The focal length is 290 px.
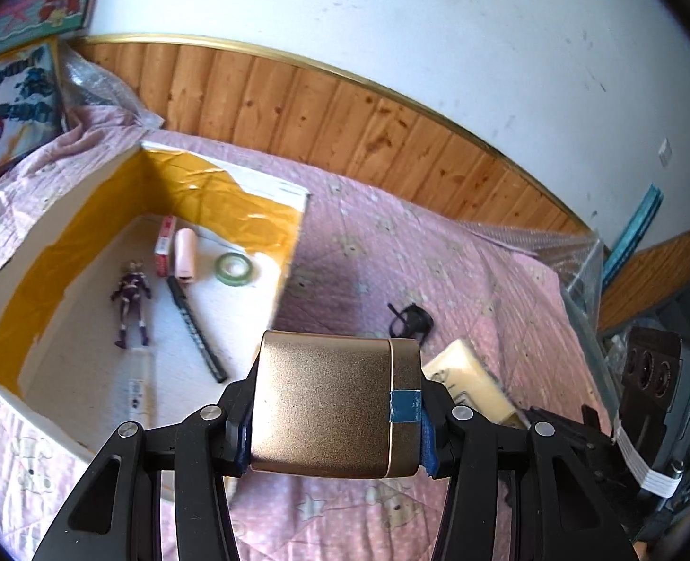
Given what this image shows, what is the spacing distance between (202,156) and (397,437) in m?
0.322

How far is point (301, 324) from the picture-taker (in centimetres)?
33.4

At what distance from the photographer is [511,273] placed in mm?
677

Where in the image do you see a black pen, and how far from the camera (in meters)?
(196, 329), 0.258 meters

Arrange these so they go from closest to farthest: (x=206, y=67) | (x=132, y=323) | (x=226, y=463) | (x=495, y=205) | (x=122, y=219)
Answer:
(x=226, y=463)
(x=132, y=323)
(x=122, y=219)
(x=206, y=67)
(x=495, y=205)

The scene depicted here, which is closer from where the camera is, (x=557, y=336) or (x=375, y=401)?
(x=375, y=401)

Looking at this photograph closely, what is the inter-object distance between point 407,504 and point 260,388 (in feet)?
0.851

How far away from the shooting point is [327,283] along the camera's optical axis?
395 mm

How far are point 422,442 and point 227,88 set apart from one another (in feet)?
2.181

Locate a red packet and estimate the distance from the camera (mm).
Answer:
[166,246], 277 mm

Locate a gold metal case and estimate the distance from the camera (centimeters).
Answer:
(324, 403), 7.9 centimeters

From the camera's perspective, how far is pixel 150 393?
206 millimetres

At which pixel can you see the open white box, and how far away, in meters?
(252, 310), 0.317 meters

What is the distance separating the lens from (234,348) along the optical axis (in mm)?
277

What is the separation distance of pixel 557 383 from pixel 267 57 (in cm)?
88.3

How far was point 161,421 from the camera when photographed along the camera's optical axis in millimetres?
195

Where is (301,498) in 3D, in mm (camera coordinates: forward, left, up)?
(200, 35, -190)

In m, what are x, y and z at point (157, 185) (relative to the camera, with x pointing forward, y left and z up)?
(0.298, 0.234, 0.120)

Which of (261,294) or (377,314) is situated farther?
(377,314)

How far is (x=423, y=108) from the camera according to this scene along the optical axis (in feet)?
1.743

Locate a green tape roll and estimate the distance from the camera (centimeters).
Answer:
(231, 266), 34.0 centimeters

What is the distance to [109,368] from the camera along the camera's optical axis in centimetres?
19.8
